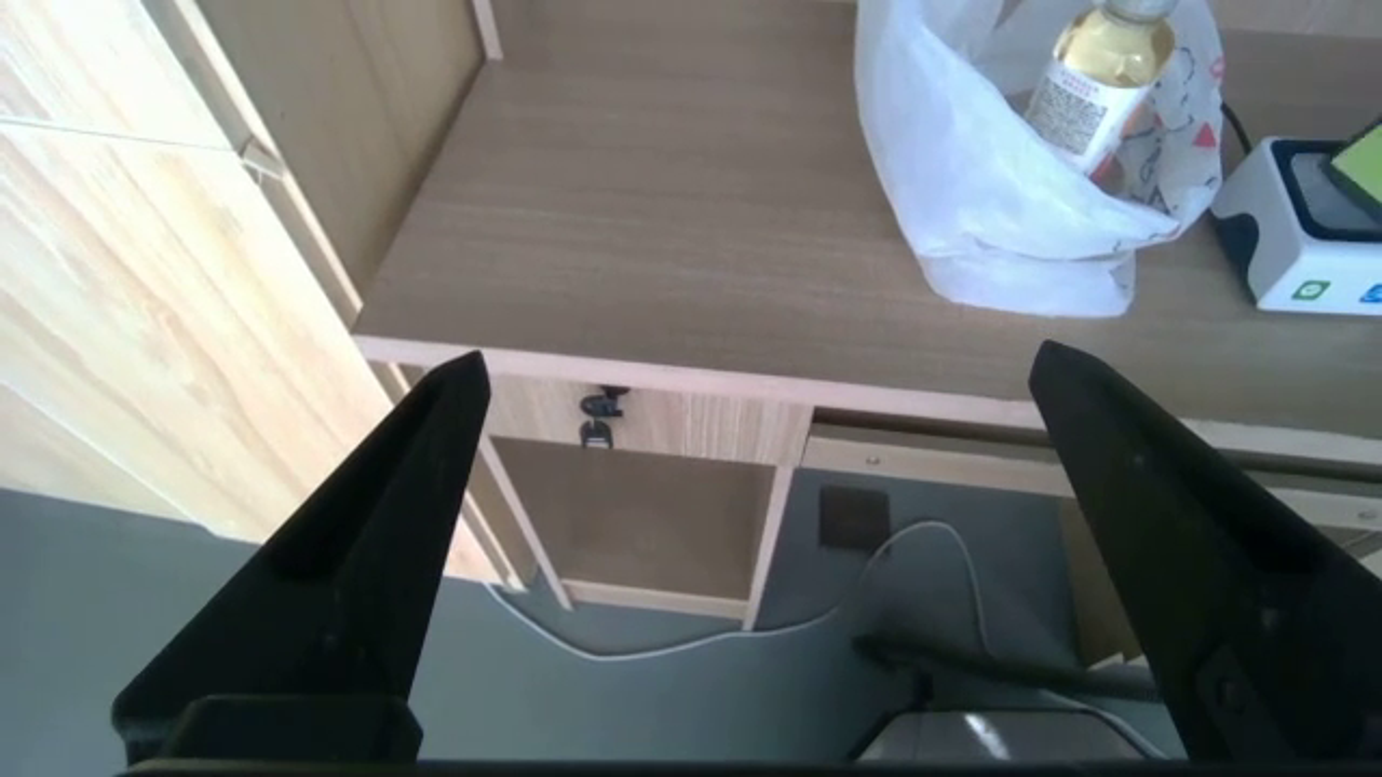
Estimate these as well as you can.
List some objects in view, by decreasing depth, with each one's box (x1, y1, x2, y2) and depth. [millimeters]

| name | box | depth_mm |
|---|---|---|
| clear plastic bottle | [1026, 0, 1179, 175] | 432 |
| white plastic bag | [855, 0, 1222, 317] | 417 |

